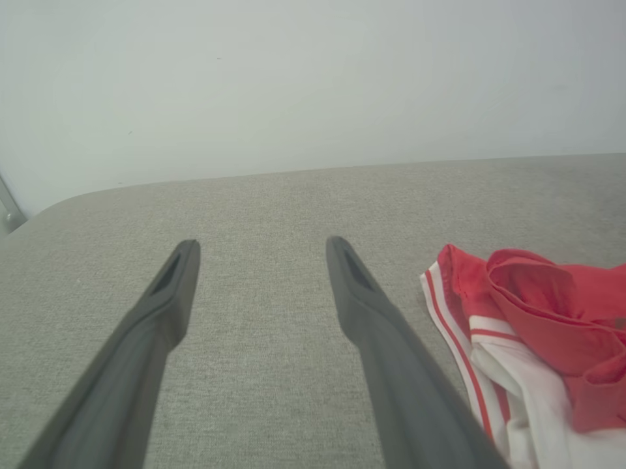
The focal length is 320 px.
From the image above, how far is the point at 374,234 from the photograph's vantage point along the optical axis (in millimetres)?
321

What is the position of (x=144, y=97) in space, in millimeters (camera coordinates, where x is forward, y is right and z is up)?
(576, -326, 268)

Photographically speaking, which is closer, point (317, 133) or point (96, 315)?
point (96, 315)

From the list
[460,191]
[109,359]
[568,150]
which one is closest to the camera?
[109,359]

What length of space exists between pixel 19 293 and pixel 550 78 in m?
0.87

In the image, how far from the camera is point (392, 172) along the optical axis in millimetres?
461

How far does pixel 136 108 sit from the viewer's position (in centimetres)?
58.6

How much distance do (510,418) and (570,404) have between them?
1.21 inches

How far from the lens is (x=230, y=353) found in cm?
21.7

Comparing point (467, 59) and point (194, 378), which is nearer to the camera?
point (194, 378)

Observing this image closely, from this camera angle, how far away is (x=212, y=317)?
0.790 feet

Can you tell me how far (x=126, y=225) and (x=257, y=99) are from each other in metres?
0.36

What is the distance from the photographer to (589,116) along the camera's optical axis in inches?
25.96

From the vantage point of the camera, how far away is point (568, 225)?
0.33 metres

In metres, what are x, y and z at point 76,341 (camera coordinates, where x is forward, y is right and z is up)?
(0.223, -0.179, -0.082)

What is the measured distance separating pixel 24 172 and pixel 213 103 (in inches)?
18.96

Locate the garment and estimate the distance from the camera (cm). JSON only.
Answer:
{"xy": [580, 326], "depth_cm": 16.2}

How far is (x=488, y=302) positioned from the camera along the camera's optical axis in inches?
8.17
